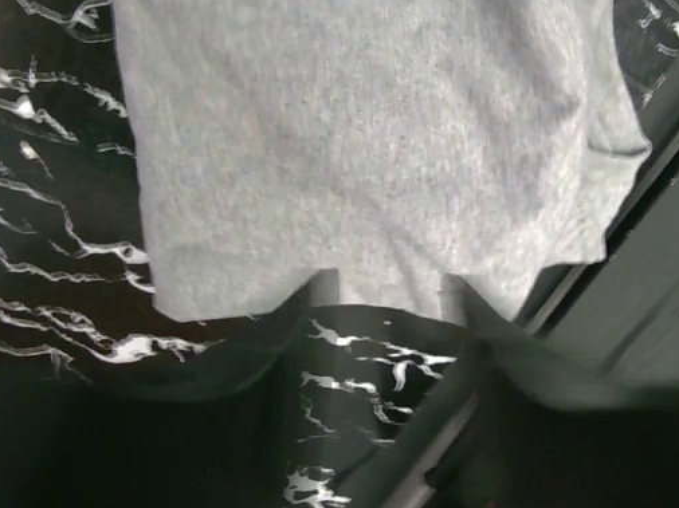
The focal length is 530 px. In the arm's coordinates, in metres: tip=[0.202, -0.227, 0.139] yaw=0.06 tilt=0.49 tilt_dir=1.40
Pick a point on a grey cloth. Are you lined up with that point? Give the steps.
Grey cloth: pixel (375, 86)
Spot straight below the gripper: (367, 184)
Error right in the picture ≈ 0.004 m
Error up in the picture ≈ 0.043 m
Picture right, in the arm's axes = (cos(yaw), sin(yaw)) = (cos(0.06), sin(0.06)) = (0.998, 0.060)
Picture up, in the arm's axes = (-sin(yaw), cos(yaw)) = (-0.060, 0.998)
Move = error right × picture right + error up × picture up = 0.004 × (0.998, 0.060) + 0.043 × (-0.060, 0.998) = (0.001, 0.043) m
Goal = tip + move = (0.202, -0.227) + (0.001, 0.043) = (0.203, -0.184) m
Distance to move = √(0.001² + 0.043²) = 0.043 m
Lined up (within 0.02 m)? 0.043 ≥ 0.02, so no
